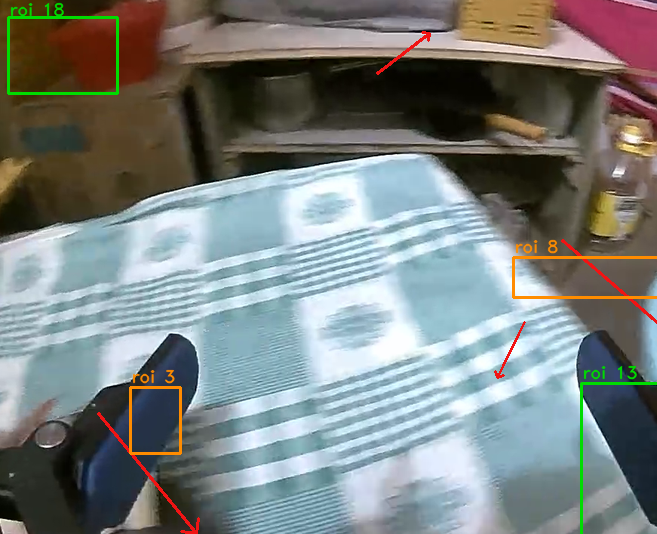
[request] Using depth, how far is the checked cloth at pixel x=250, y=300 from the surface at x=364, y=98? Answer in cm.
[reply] 73.9
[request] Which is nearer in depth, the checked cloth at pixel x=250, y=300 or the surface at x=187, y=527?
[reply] surface at x=187, y=527
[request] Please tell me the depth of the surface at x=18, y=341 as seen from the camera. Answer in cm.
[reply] 34.5
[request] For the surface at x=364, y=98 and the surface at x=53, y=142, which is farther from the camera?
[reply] surface at x=364, y=98
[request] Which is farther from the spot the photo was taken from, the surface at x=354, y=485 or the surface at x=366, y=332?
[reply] surface at x=366, y=332
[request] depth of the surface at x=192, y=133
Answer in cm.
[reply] 84.0
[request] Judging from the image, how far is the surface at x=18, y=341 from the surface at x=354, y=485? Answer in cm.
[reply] 30.9
